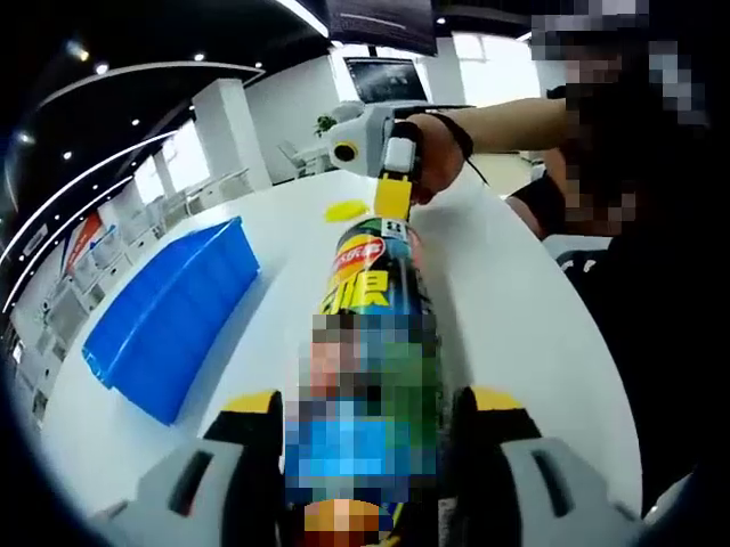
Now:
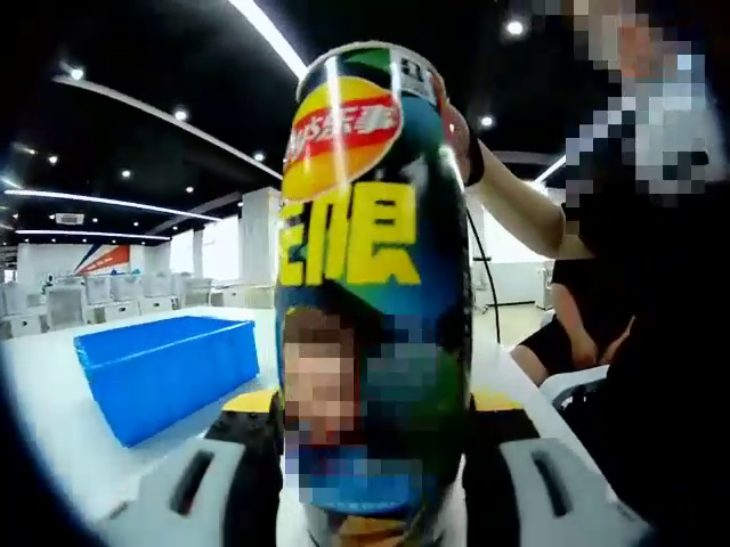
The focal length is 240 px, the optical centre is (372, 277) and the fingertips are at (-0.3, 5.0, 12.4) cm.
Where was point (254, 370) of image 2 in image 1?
[254, 267]
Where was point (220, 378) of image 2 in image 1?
[224, 293]
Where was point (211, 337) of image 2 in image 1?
[204, 253]
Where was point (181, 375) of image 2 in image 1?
[188, 312]
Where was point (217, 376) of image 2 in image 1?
[220, 292]
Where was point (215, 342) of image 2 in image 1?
[209, 257]
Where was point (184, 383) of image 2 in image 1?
[193, 318]
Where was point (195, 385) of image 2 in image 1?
[204, 314]
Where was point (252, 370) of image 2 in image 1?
[252, 268]
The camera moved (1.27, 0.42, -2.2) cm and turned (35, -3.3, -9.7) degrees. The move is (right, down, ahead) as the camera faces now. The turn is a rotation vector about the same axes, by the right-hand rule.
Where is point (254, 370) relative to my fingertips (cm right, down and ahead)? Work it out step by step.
Same point in image 1: (254, 267)
Lens distortion: too large to triangulate
Depth by eye ≈ 26.8 cm
Right of the camera ≈ -15.3 cm
Down from the camera ≈ 12.1 cm
Offset = (right, down, depth) - fingertips = (-15.3, 12.1, 26.8) - (-0.3, 5.0, 12.4) = (-15.0, 7.1, 14.4) cm
If I closed now, would that point be between the fingertips? no
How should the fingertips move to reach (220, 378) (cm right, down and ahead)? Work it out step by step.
Same point in image 1: (224, 293)
Lens distortion: too large to triangulate
Depth by eye ≈ 20.6 cm
Right of the camera ≈ -16.6 cm
Down from the camera ≈ 11.1 cm
Offset = (right, down, depth) - fingertips = (-16.6, 11.1, 20.6) - (-0.3, 5.0, 12.4) = (-16.3, 6.1, 8.2) cm
If I closed now, would that point be between the fingertips? no
